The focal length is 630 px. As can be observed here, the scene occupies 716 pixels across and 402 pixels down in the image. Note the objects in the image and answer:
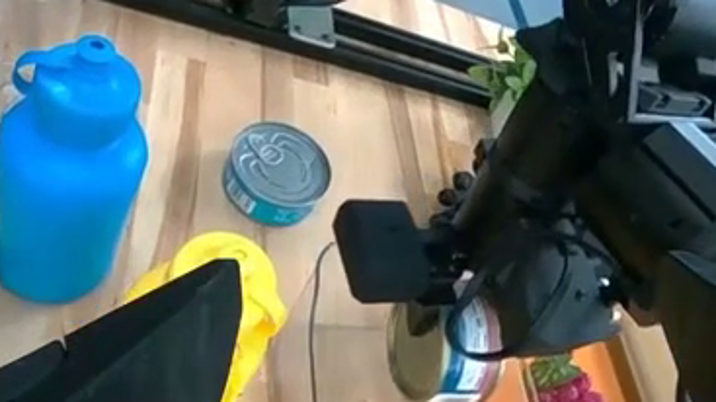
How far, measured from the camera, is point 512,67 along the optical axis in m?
0.663

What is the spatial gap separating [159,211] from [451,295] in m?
0.243

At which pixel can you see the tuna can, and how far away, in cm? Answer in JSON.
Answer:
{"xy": [447, 354], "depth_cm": 39.2}

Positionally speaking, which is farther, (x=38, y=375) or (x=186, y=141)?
(x=186, y=141)

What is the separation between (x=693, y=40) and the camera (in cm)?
25.7

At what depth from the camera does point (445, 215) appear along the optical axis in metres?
0.581

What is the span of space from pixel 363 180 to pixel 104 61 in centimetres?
33.3

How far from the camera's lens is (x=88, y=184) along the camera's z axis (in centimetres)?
33.1

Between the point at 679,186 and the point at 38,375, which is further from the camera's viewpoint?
the point at 679,186

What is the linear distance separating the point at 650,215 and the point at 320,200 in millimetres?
312

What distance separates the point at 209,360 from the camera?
9.4 cm

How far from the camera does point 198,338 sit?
0.295 ft

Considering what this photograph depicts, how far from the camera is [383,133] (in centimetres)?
65.3

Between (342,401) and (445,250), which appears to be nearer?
(445,250)

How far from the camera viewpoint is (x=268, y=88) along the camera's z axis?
61.8 cm

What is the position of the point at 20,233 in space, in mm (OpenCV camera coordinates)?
(-183, 17, 360)

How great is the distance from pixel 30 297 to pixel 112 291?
49 millimetres

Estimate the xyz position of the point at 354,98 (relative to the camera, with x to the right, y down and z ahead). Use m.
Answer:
(-0.002, -0.107, 0.664)
